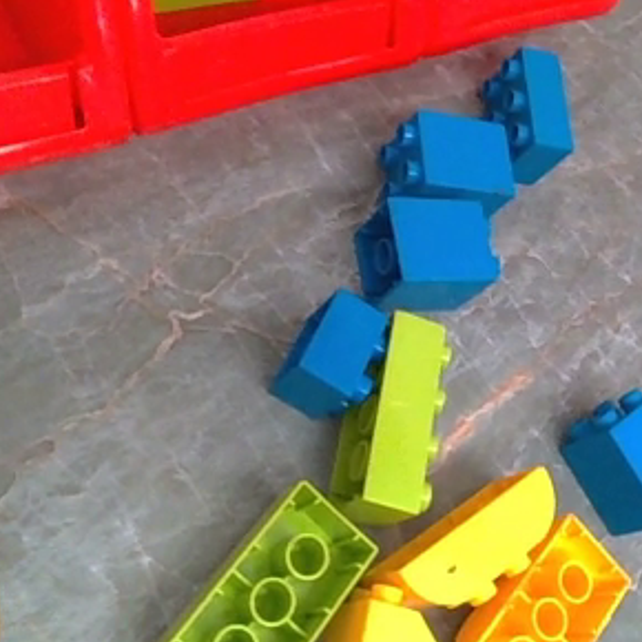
(1) If I tell you to grab whichever is farther left in the image, which do you take, the blue brick at pixel (326,375) or the blue lego at pixel (640,468)?
Solution: The blue brick
(2) Which edge should a side-to-side scan start from, right or left, if the blue lego at pixel (640,468) is meant to come ahead of the long lime green brick at pixel (242,640)?
Solution: Right
